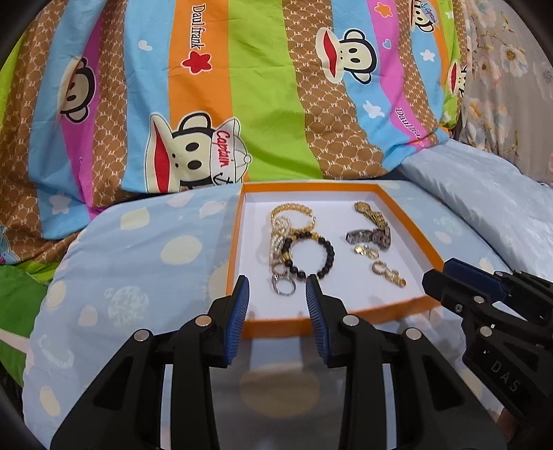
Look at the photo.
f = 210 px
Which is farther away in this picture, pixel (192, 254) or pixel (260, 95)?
pixel (260, 95)

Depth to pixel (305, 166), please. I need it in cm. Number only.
40

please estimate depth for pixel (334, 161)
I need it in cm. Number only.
40

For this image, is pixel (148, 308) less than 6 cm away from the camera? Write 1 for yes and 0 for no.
0

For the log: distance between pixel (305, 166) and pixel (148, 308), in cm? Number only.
35

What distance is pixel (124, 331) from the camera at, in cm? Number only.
14

